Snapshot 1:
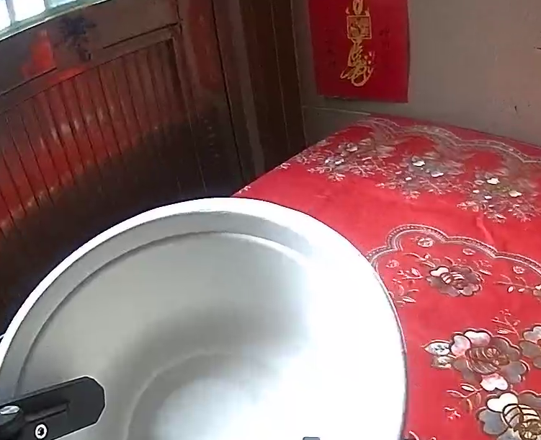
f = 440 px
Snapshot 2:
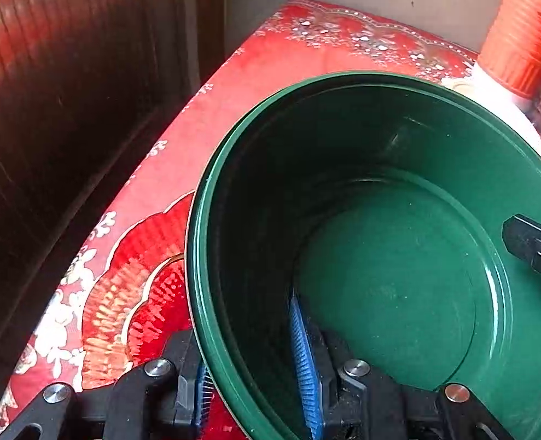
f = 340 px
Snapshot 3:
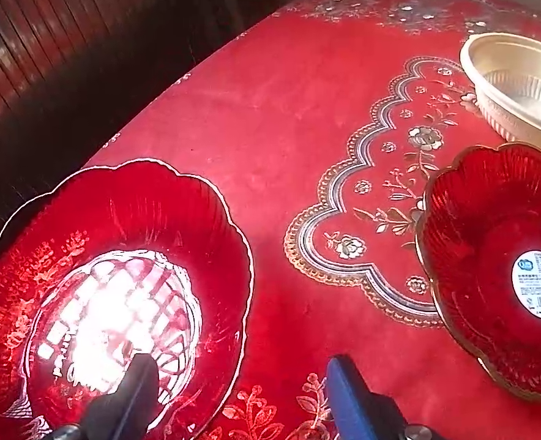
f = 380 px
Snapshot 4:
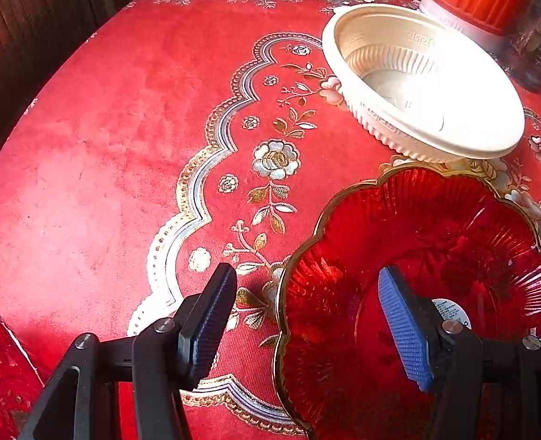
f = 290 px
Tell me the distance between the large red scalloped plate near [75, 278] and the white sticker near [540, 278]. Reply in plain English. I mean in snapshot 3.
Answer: Close to 293mm.
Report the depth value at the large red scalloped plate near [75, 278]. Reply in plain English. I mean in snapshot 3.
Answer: Somewhere near 230mm.
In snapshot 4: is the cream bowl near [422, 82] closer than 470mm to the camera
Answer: yep
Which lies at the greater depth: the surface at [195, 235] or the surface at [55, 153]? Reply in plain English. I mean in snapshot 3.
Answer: My answer is the surface at [55, 153].
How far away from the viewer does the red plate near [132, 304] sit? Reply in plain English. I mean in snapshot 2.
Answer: Maybe 205mm.
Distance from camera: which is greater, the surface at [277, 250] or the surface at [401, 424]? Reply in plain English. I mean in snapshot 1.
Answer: That's the surface at [277, 250].
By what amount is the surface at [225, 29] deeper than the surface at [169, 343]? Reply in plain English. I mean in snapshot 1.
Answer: by 553mm
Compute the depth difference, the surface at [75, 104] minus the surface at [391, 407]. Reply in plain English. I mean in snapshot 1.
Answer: About 474mm further away.
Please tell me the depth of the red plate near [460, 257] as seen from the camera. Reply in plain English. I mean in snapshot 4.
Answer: Depth: 137mm.
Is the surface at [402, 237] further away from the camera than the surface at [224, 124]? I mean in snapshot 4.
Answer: nope
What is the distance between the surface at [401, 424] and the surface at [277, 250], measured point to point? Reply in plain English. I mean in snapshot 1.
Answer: About 82mm apart.
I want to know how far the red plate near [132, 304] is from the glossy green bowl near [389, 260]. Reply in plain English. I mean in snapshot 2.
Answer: Estimated: 161mm.
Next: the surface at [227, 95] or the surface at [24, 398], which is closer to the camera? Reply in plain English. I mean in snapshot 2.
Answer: Looks like the surface at [24, 398].
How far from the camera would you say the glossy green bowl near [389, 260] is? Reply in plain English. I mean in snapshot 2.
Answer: I'd estimate 160mm.
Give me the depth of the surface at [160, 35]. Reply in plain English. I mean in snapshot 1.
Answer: Approximately 652mm.
